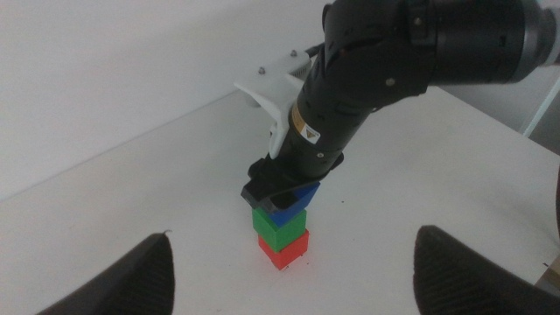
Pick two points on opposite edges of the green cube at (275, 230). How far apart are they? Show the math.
True span ≈ 6.5 cm
Edge pixels: (255, 230), (304, 231)
Apparent span = √((304 - 255)² + (231 - 230)²) = 49 px
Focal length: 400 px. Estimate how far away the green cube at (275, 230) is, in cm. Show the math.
Distance from the camera = focal length · true span / apparent span = 400 · 6.5 / 49 = 53.1 cm
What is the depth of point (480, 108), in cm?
93.7
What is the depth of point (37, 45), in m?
0.541
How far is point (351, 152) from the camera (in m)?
0.708
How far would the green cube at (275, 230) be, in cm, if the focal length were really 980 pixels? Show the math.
Distance from the camera = focal length · true span / apparent span = 980 · 6.5 / 49 = 130.0 cm
